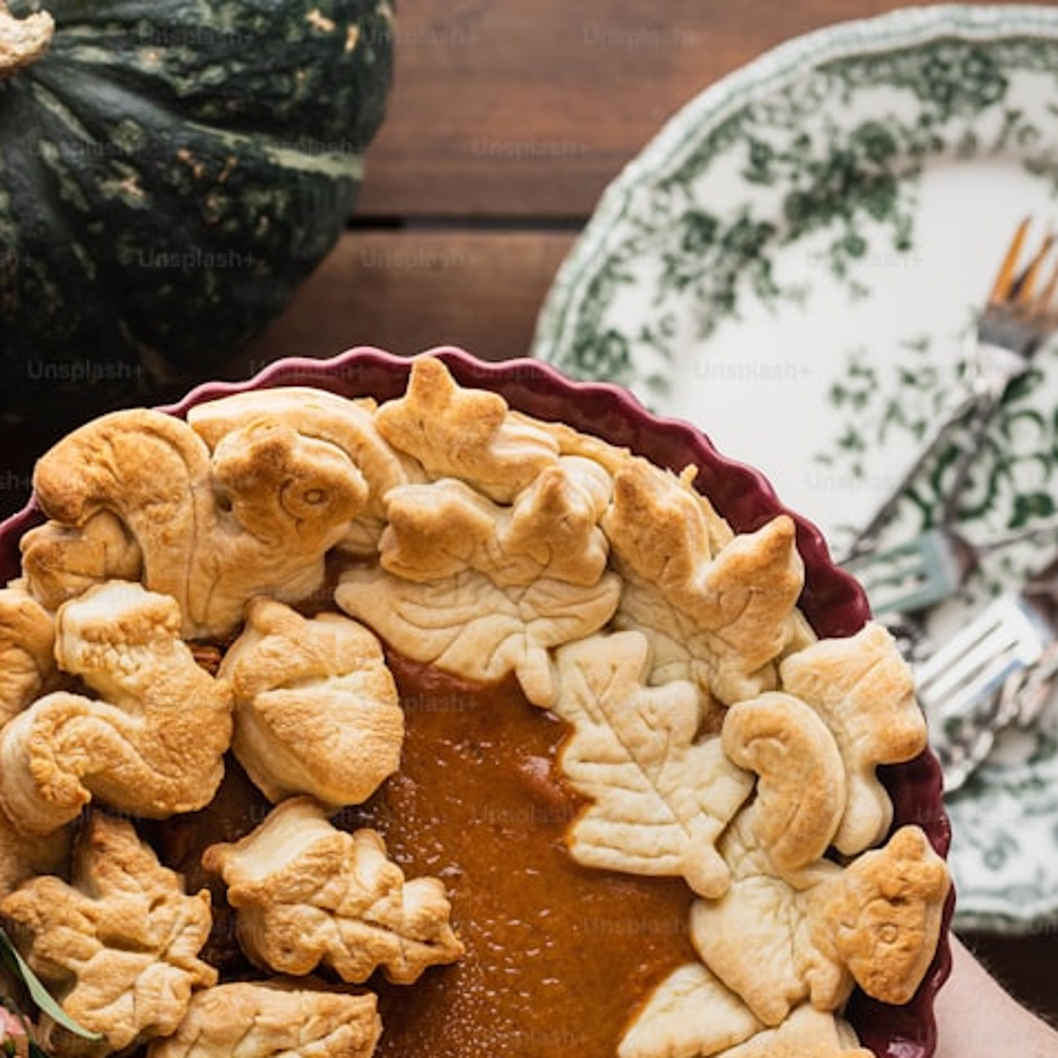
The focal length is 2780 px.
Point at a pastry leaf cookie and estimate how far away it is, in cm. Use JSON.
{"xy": [490, 576], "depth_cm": 70.6}
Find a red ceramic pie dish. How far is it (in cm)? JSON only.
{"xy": [823, 607], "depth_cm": 71.5}
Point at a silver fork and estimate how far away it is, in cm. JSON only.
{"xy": [1041, 607], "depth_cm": 88.4}
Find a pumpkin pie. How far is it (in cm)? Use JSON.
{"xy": [436, 874], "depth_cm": 71.2}
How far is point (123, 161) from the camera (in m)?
0.771
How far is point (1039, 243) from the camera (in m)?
0.896
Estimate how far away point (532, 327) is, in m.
0.907
